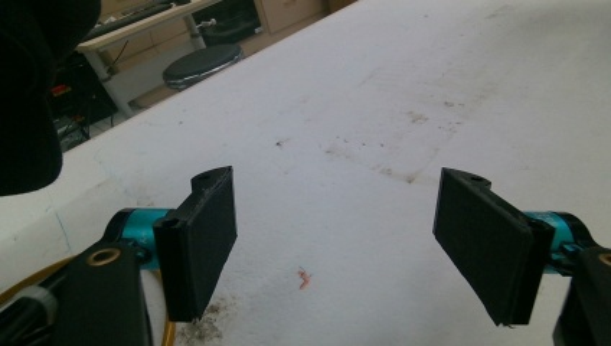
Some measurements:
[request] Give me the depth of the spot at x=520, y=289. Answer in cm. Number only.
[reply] 7.0
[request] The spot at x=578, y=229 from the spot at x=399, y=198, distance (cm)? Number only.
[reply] 11.9
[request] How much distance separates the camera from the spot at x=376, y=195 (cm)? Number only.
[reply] 20.0
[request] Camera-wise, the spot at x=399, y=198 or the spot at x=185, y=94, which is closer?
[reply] spot at x=399, y=198
